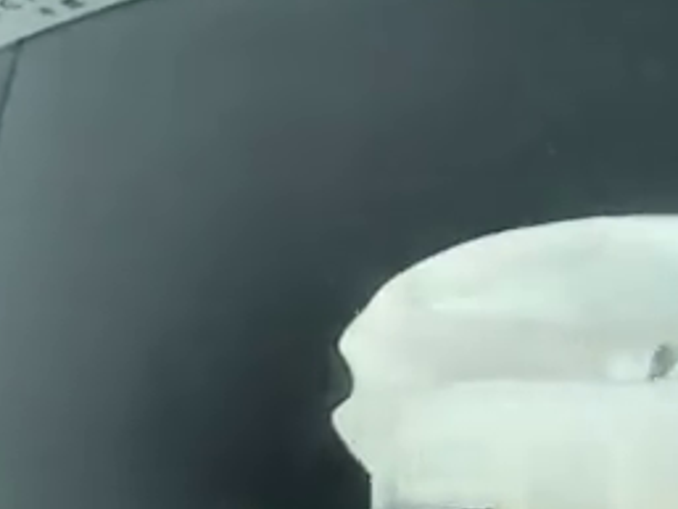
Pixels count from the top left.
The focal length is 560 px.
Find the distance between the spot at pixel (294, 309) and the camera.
It's 8.6 inches away.
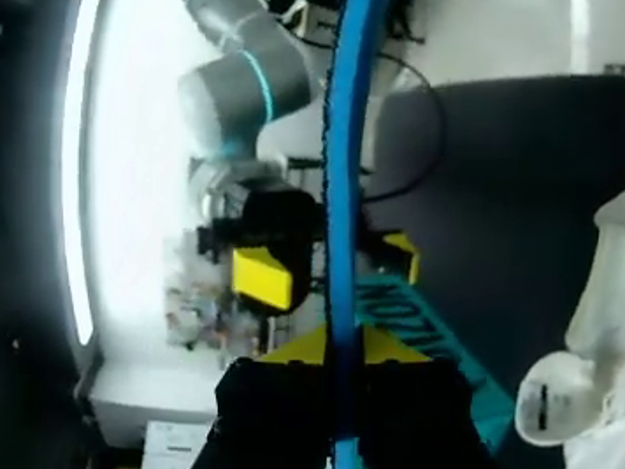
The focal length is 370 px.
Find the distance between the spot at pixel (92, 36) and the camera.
It's 96.7 inches away.
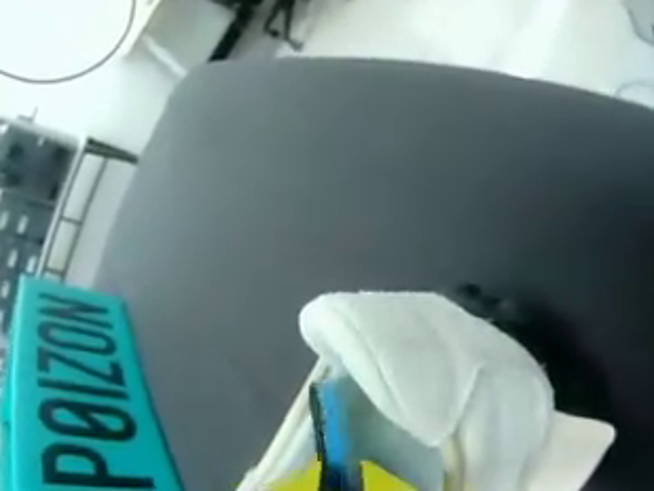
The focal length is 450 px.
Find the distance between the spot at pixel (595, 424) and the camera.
It's 5.1 inches away.
